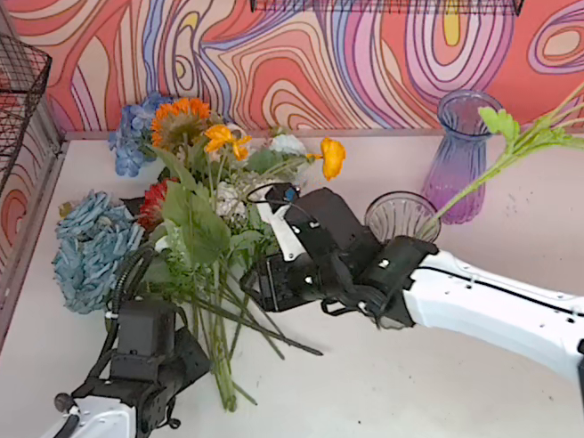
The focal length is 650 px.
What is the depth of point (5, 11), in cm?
105.8
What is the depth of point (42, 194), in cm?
120.1
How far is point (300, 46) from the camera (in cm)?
114.7
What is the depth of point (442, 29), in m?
1.128
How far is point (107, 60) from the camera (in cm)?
115.2
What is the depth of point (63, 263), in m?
0.886
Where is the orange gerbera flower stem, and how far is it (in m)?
(174, 122), 0.994 m
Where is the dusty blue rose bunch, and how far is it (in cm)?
(95, 240), 91.1 cm
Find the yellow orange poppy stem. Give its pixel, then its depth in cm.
(332, 154), 105.1 cm
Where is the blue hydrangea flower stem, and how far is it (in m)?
(130, 141), 1.126 m
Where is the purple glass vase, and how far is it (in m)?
(460, 147), 0.974 m
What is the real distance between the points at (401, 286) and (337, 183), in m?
0.450
